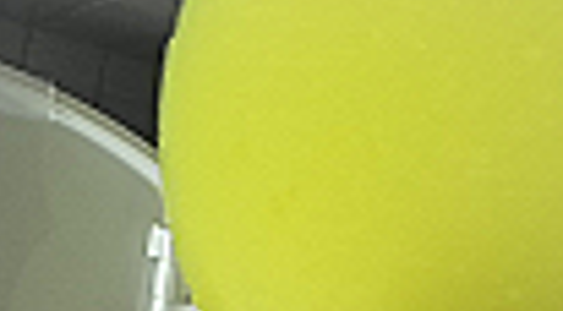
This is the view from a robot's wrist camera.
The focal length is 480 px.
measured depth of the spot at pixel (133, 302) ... 11 inches
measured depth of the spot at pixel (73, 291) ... 10 inches
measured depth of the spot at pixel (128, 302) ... 11 inches
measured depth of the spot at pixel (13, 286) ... 10 inches
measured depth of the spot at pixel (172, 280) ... 11 inches
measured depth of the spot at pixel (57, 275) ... 10 inches
